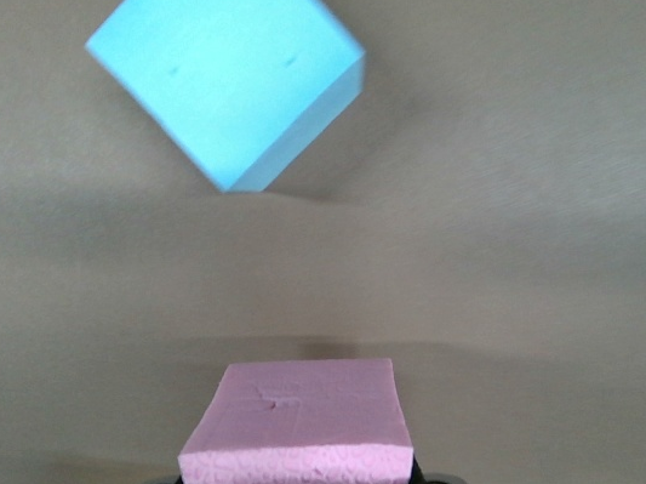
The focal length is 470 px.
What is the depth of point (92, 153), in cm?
20.6
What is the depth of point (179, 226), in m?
0.210
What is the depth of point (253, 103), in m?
0.143
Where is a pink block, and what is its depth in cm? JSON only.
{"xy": [296, 460], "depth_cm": 11.4}
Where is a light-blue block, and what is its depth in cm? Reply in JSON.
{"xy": [243, 69], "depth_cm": 14.1}
